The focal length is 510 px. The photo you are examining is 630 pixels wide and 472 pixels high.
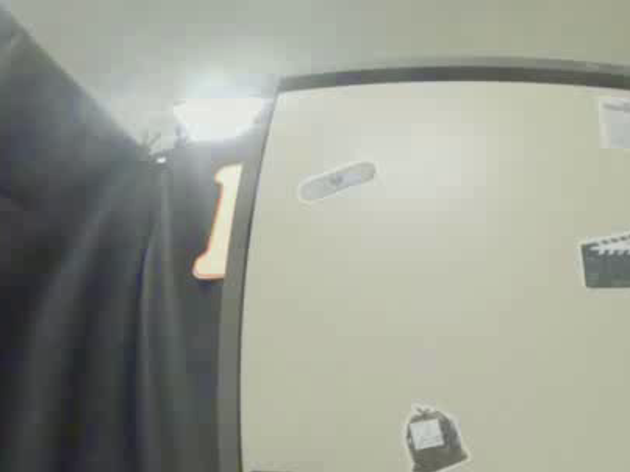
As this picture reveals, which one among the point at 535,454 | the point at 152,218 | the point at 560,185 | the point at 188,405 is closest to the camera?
the point at 535,454

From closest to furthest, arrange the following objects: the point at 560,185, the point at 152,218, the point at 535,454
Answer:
the point at 535,454 < the point at 560,185 < the point at 152,218

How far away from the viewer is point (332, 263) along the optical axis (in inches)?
13.94

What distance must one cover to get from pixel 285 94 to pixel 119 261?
31.68 inches

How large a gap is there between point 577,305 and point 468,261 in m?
0.08

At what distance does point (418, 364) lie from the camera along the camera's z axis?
306mm

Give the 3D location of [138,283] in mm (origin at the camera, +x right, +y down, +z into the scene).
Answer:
(-411, 98, 1135)

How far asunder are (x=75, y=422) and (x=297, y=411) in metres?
0.77

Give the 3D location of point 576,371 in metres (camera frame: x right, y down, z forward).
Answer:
(0.160, 0.093, 0.275)

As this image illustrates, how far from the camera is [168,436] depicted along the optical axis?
91.9 centimetres

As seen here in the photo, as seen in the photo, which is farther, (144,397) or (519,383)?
(144,397)

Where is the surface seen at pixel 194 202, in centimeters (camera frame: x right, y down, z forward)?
(-29.0, -10.1, 120.8)

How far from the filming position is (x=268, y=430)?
31.5cm

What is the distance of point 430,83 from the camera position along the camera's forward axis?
411mm

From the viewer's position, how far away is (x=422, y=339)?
1.024 ft

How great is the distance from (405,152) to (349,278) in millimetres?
119

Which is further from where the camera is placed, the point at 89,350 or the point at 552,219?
the point at 89,350

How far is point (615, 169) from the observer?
33.2 centimetres

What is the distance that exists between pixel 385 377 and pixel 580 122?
268mm

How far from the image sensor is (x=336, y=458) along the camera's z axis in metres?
0.29

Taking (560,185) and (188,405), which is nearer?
(560,185)

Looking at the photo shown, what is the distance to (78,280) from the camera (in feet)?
3.28

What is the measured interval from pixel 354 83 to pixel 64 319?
79.4 centimetres
